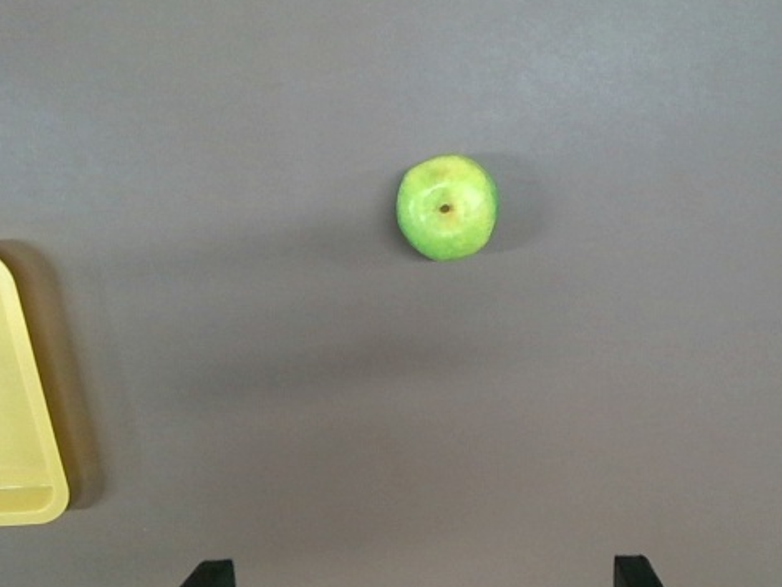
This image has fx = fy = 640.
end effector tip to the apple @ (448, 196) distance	35 cm.
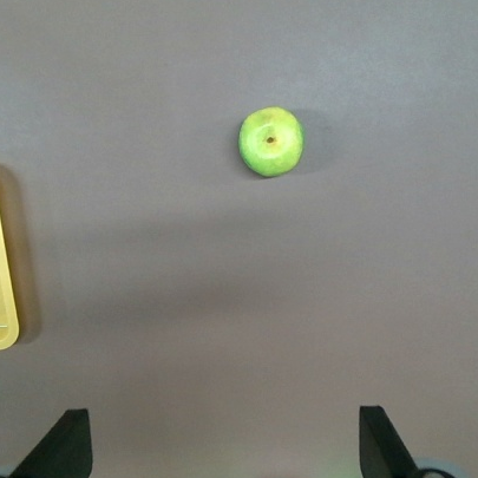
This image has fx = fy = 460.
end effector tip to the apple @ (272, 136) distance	41 cm.
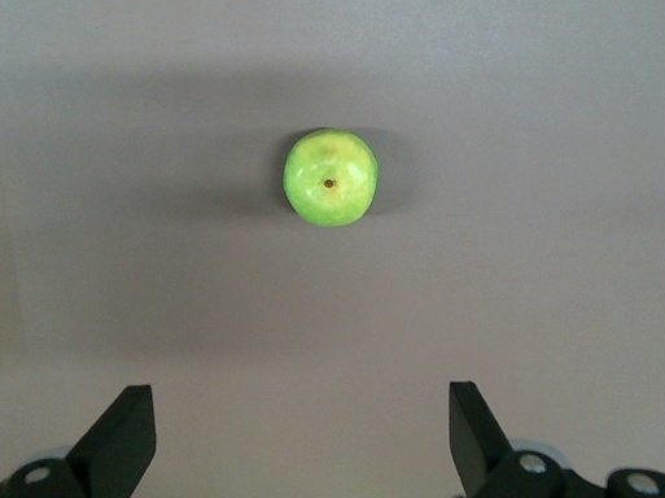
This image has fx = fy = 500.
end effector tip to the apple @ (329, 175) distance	25 cm.
